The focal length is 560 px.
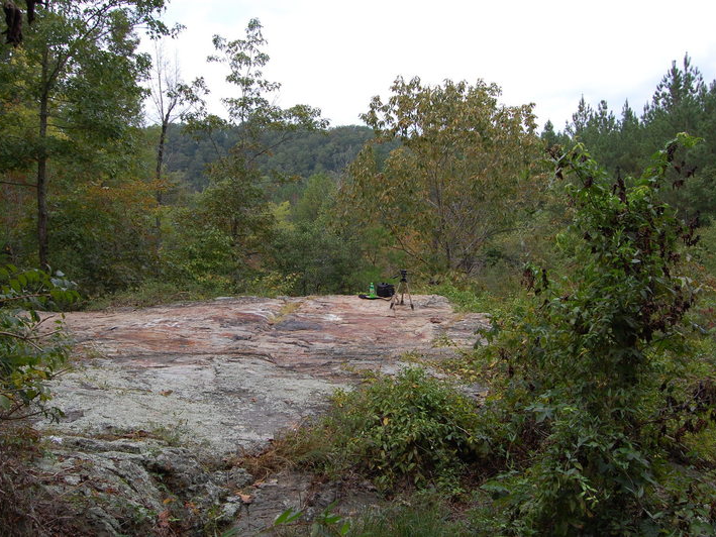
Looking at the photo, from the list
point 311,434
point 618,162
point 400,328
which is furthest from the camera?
point 618,162

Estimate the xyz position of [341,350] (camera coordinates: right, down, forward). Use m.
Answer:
(-0.19, 0.95, 6.44)

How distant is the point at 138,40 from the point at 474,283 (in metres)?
9.51

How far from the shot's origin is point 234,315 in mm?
8238

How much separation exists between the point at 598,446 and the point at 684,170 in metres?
22.3

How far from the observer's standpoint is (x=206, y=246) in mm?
12450

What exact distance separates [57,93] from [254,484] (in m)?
9.27

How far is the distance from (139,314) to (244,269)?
5665 mm

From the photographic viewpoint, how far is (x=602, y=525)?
2.52m

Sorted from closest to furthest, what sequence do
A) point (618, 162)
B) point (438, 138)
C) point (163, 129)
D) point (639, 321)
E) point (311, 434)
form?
point (639, 321) < point (311, 434) < point (438, 138) < point (163, 129) < point (618, 162)

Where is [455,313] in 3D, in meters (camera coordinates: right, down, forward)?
(1.54, 0.71, 8.90)

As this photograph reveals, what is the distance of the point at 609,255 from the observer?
98.2 inches

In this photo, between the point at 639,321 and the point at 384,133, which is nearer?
the point at 639,321

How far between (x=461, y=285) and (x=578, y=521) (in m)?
10.8

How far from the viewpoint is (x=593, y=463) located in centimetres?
249

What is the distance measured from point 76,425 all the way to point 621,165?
2418cm

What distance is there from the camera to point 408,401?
399 centimetres

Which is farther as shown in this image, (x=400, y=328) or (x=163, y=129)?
(x=163, y=129)

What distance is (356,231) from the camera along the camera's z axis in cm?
1649

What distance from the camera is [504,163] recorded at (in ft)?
45.6

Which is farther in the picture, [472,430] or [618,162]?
[618,162]

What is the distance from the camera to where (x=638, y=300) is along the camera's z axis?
7.96 ft

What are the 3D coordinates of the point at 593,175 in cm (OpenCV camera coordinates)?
(108, -43, 260)
